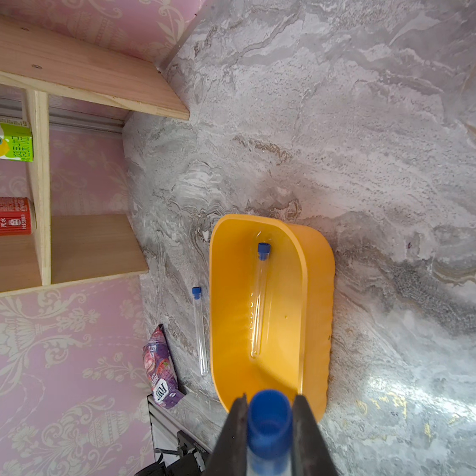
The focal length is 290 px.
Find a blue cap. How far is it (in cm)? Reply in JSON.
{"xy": [269, 424], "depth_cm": 8.7}
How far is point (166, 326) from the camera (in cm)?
67.8
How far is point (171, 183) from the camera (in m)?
0.59
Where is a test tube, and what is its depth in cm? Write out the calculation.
Location: (263, 249)
Endpoints: (253, 358), (264, 243)
Span in the image = √((264 − 253)² + (358 − 243)²) = 116 px
Physical span ≈ 16.2 cm
Distance from the camera = focal length × physical span ÷ span in the image = 290 × 16.2 ÷ 116 = 40.5 cm
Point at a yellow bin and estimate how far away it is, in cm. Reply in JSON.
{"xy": [289, 367], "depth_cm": 37.3}
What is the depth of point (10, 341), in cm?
64.8
